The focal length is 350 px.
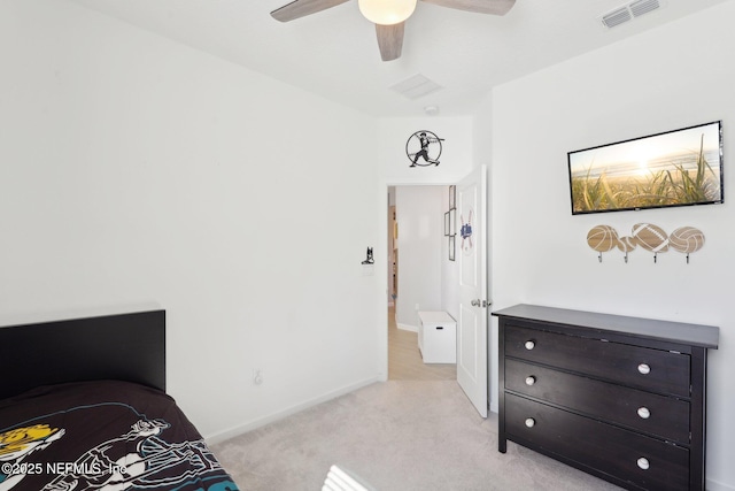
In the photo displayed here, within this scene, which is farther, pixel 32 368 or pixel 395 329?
pixel 395 329

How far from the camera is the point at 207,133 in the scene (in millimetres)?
2527

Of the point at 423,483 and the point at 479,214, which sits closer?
the point at 423,483

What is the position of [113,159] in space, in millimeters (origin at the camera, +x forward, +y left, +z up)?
(2133, 1559, 528)

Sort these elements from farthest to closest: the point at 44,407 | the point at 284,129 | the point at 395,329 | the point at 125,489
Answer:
the point at 395,329 > the point at 284,129 > the point at 44,407 > the point at 125,489

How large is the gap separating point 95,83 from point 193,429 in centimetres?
204

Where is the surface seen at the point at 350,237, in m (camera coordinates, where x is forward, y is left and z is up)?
(3.50, 0.17, 0.08)

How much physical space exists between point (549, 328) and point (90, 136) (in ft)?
9.89

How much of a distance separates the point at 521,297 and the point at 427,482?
5.06ft

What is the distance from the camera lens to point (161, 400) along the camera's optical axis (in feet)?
6.00

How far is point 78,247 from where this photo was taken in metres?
2.01

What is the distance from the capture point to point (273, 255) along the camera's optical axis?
2.89 m

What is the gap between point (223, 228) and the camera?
8.52 ft

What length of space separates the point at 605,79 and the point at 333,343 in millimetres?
3009

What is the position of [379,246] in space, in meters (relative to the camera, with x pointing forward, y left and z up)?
(3.73, -0.13, -0.01)

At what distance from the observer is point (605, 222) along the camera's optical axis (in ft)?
7.91

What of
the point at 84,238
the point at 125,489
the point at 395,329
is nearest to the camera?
the point at 125,489

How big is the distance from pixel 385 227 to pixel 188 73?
2.19 m

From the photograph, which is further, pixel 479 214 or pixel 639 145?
pixel 479 214

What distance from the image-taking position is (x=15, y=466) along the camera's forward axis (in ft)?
3.81

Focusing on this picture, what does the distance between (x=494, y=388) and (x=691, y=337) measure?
5.31 feet

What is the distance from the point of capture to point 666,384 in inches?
70.0

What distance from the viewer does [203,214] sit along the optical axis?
2.51 metres
